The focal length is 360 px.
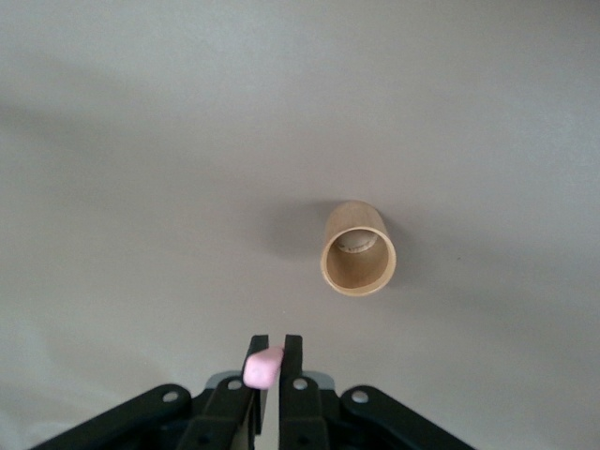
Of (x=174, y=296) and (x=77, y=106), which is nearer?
(x=77, y=106)

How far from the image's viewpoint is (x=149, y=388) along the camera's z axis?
2.098 feet

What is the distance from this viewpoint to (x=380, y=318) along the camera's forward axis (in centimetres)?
54.9

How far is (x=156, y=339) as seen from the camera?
0.61m

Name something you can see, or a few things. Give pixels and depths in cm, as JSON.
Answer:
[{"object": "tan-orange cup", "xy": [356, 249], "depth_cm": 49.3}]

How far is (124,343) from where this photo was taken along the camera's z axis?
61.5 centimetres

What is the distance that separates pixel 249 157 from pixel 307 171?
0.08 m

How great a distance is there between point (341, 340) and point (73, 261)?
1.462 ft

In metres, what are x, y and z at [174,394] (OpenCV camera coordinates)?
(-0.039, 0.051, 0.110)

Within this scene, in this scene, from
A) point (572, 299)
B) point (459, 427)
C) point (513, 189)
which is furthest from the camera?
point (459, 427)

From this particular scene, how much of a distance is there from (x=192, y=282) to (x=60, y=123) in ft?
0.97

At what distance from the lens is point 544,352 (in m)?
0.54

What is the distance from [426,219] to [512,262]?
0.14 m

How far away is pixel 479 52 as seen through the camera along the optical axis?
0.43 m

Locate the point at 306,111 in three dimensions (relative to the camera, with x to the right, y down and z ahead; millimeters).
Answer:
(5, -150, 470)

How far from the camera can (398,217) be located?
500 mm

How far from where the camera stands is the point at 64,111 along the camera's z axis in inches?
19.76

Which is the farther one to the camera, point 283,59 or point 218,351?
point 218,351
